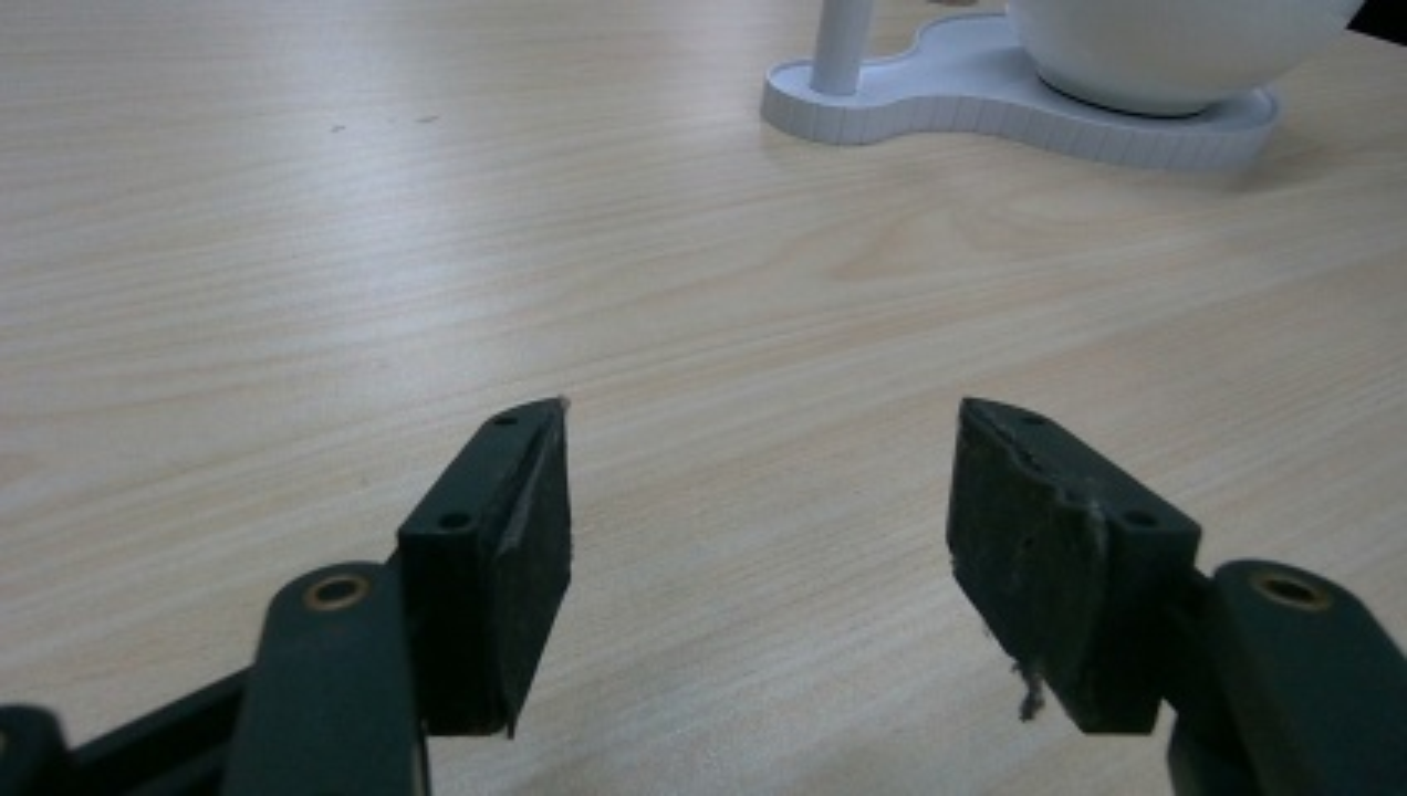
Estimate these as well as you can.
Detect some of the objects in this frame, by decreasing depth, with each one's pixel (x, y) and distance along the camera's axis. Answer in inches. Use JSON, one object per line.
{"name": "light gray plastic stand", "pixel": [960, 74], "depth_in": 12.8}
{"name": "white bowl", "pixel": [1166, 58], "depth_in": 10.8}

